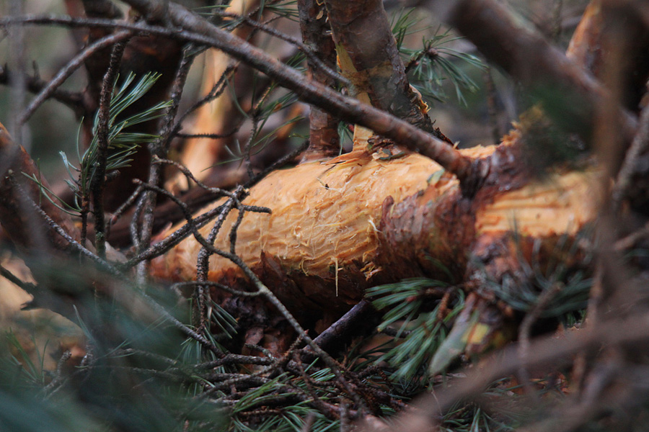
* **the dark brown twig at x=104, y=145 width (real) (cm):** 0.9
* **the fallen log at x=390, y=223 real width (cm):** 12.5
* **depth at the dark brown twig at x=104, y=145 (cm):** 54.6
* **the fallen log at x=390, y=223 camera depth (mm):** 502
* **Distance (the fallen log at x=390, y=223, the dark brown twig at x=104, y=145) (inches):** 11.6
